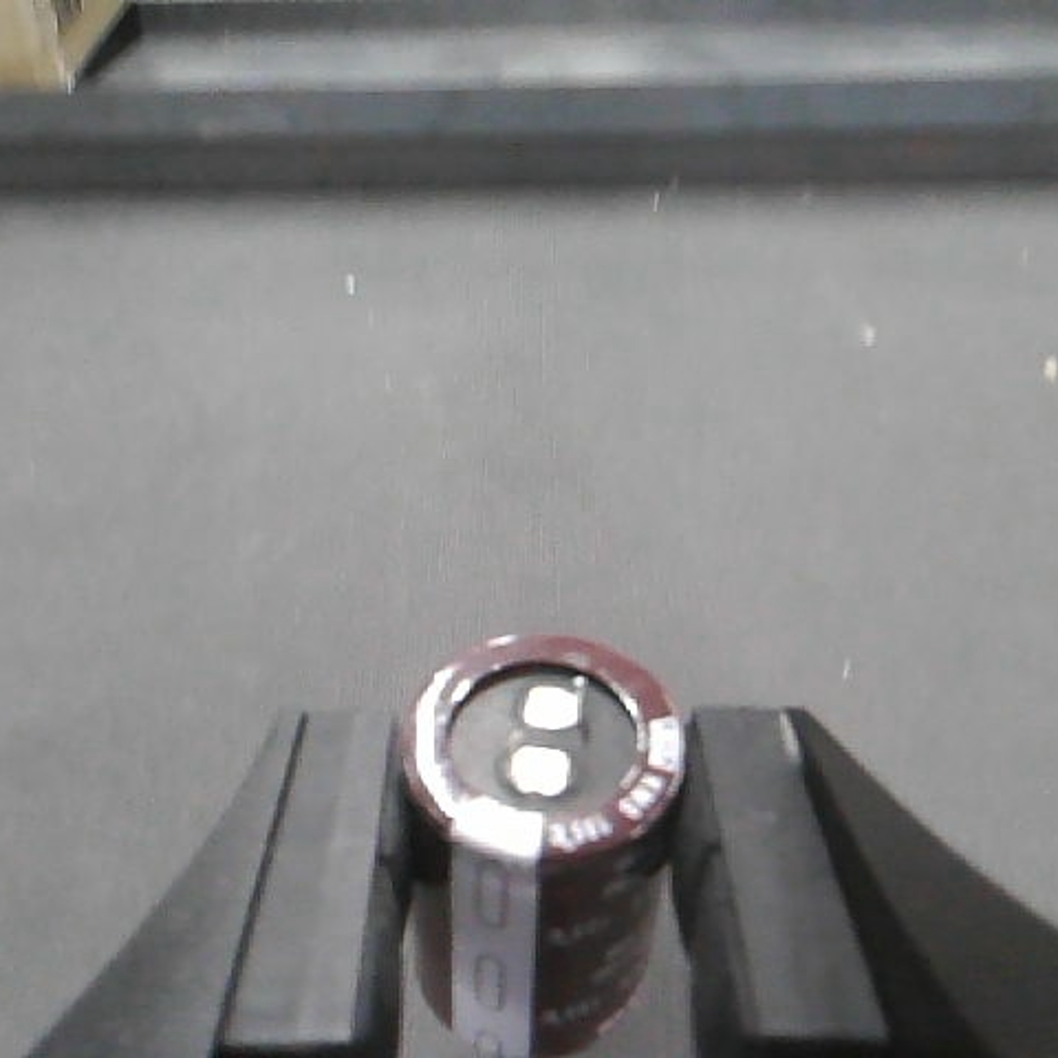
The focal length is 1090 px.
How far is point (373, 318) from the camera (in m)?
0.63
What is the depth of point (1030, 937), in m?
0.07
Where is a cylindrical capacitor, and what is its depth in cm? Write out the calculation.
Pixel: (545, 743)
Opposite edges: (416, 854), (665, 836)
Size in pixels = √((665 - 416)² + (854 - 836)²) = 250 px
Actual size ≈ 2.4 cm
Depth = focal length · actual size / size in pixels = 1090 · 2.4 / 250 = 10.5 cm
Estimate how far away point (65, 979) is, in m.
0.36
